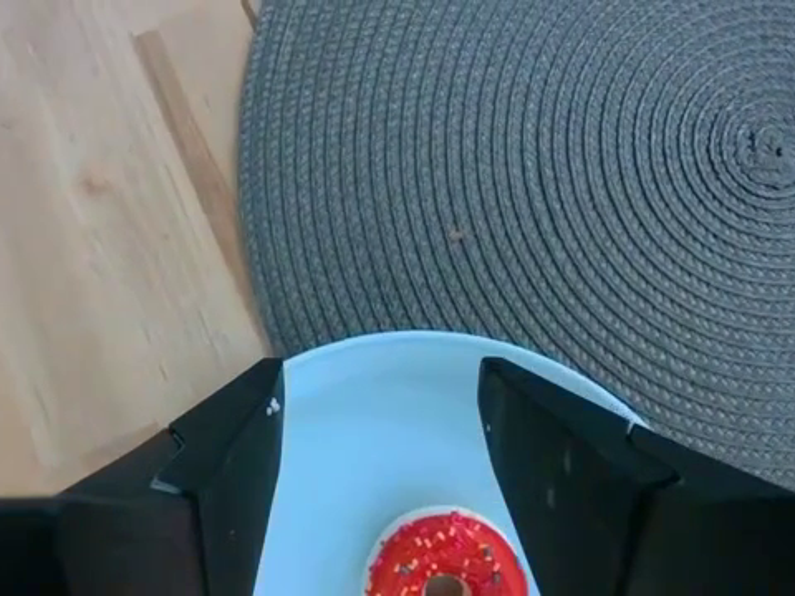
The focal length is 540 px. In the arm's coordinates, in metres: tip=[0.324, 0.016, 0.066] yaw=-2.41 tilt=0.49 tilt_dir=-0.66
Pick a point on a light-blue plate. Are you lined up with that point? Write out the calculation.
Light-blue plate: at (383, 441)
Spot straight below the gripper: (391, 380)
Offset right in the image ~ -0.003 m
Offset up in the image ~ -0.020 m
Image right, in the arm's axes = (cos(yaw), sin(yaw)) = (cos(-2.41), sin(-2.41)) = (-0.744, -0.668)
Image up, in the arm's axes = (-sin(yaw), cos(yaw)) = (0.668, -0.744)
Move = offset right * image right + offset up * image up = -0.003 * (-0.744, -0.668) + (-0.020) * (0.668, -0.744) = (-0.011, 0.017) m
Target = tip + move = (0.324, 0.016) + (-0.011, 0.017) = (0.313, 0.033) m
Length of the move = sqrt((-0.011)**2 + 0.017**2) = 0.02025 m
Lined up (within 0.02 m)? 0.02025 >= 0.02, so no
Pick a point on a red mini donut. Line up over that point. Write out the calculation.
Red mini donut: at (441, 543)
Spot straight below the gripper: (391, 380)
Offset right in the image ~ 0.015 m
Offset up in the image ~ -0.048 m
Image right, in the arm's axes = (cos(yaw), sin(yaw)) = (cos(-2.41), sin(-2.41)) = (-0.744, -0.668)
Image up, in the arm's axes = (-sin(yaw), cos(yaw)) = (0.668, -0.744)
Move = offset right * image right + offset up * image up = 0.015 * (-0.744, -0.668) + (-0.048) * (0.668, -0.744) = (-0.043, 0.026) m
Target = tip + move = (0.324, 0.016) + (-0.043, 0.026) = (0.281, 0.042) m
Length of the move = sqrt((-0.043)**2 + 0.026**2) = 0.050 m
Lined up before the move (within 0.02 m)? 0.050 >= 0.02, so no
